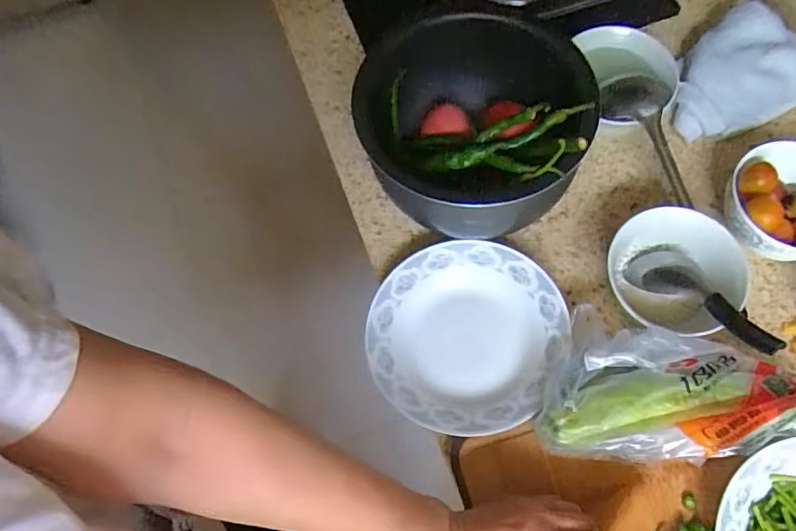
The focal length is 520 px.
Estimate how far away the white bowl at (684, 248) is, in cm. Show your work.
Endpoints: (607, 271), (749, 271)
Actual span ≈ 14.0 cm
Span in pixels = 749 − 607 = 142 px
Distance = focal length × actual span / span in pixels = 520 × 14.0 / 142 = 51.3 cm
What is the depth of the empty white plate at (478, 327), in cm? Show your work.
Endpoints: (365, 328), (570, 328)
Actual span ≈ 20.3 cm
Span in pixels = 570 − 365 = 205 px
Distance = focal length × actual span / span in pixels = 520 × 20.3 / 205 = 51.5 cm
